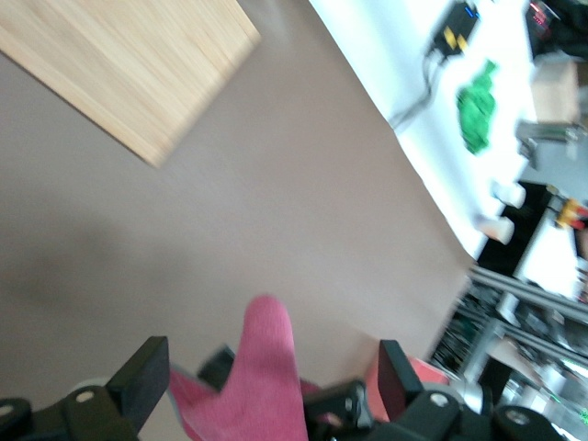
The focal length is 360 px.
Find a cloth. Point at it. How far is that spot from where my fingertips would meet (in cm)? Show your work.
Where the fingertips would meet: at (274, 359), depth ~ 16.4 cm
Cloth: at (476, 103), depth ~ 90.5 cm
Ahead = object depth - fingertip depth = 90.5 - 16.4 = 74.1 cm
Right of the fingertips ~ 47.0 cm
Down from the fingertips ~ -37.2 cm
Total distance = sqrt(ahead**2 + right**2 + down**2) = sqrt(74.1**2 + 47.0**2 + (-37.2)**2) = 95.3 cm
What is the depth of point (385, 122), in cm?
73.0
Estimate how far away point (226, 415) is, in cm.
22.6
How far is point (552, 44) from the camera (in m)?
1.039
